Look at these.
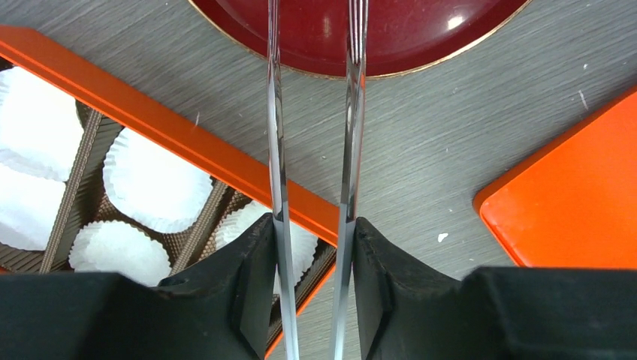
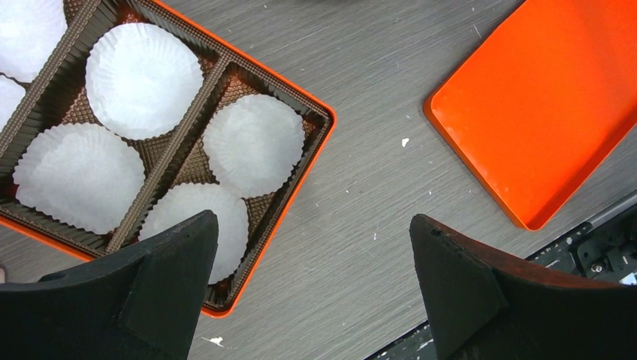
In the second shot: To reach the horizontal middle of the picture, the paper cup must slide right.
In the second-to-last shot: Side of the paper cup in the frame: left.
